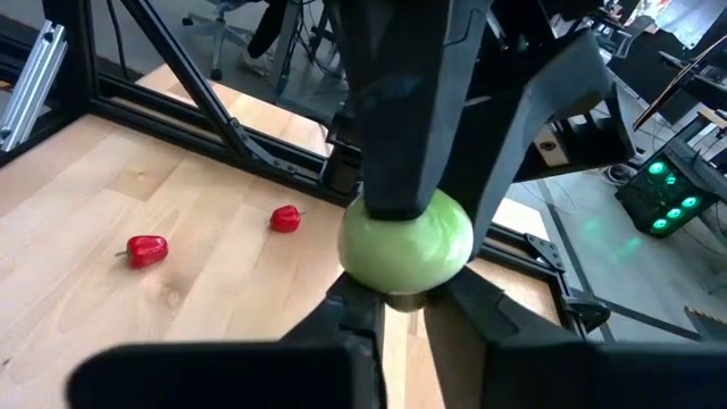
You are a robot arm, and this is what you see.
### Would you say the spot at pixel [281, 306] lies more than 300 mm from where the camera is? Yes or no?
yes

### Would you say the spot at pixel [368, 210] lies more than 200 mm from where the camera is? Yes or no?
no

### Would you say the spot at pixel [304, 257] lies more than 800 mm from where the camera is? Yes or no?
no

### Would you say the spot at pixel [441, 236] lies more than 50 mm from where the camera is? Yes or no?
yes

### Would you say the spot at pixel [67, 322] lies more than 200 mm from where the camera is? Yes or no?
yes

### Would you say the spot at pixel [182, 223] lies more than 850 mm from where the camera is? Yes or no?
no

